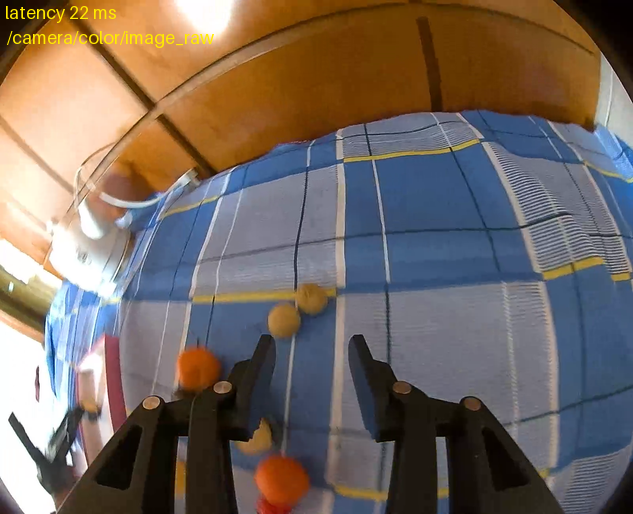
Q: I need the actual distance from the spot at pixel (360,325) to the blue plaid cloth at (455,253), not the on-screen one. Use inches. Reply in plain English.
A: I get 3.8 in.
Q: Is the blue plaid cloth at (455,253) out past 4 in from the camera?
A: yep
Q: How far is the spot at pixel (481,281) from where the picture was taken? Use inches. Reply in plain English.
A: 6.0 in or so.
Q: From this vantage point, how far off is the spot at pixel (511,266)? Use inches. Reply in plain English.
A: Close to 5.7 in.
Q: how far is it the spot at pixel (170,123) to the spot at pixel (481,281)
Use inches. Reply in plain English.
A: About 17.9 in apart.
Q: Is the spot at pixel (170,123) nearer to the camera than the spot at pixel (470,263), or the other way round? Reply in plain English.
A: the spot at pixel (470,263)
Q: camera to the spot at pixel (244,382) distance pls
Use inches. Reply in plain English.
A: Around 3.1 in.
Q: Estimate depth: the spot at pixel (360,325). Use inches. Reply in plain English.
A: That's 7.0 in.
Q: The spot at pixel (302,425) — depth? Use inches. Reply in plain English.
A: I'd say 6.3 in.
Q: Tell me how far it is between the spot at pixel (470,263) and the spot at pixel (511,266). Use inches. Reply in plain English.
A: My estimate is 1.5 in.
